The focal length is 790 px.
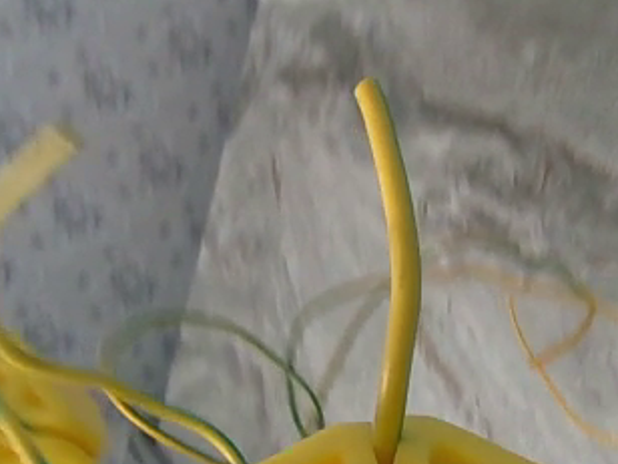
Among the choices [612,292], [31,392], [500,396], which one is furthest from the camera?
[500,396]

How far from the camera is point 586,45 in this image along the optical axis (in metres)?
0.352

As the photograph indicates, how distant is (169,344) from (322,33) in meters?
0.367

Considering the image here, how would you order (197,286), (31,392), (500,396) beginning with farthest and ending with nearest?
(197,286) → (500,396) → (31,392)

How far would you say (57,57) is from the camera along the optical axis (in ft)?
2.254

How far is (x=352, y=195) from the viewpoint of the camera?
0.510 metres

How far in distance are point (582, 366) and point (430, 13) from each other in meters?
0.235

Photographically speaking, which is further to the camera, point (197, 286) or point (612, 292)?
point (197, 286)

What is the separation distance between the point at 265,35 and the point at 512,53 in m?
0.315

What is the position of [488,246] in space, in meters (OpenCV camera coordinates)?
(0.091, 0.007, 0.392)

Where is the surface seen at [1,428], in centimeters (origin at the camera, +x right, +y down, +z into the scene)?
(-6.8, 4.3, 18.4)

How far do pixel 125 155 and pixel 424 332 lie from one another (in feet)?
1.323

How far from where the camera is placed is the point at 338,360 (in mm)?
497

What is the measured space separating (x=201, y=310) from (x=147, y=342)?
0.118 m

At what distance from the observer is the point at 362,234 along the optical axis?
0.492 meters

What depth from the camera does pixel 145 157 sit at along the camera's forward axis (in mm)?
742

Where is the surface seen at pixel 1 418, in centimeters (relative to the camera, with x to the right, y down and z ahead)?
(-6.8, 4.1, 18.4)

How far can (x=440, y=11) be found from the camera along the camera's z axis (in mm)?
455

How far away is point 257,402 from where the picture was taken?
57.7 cm

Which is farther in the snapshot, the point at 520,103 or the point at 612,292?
the point at 520,103

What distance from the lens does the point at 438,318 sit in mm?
418

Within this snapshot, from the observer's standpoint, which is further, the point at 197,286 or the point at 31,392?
the point at 197,286

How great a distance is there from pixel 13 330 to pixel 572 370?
21.09 inches
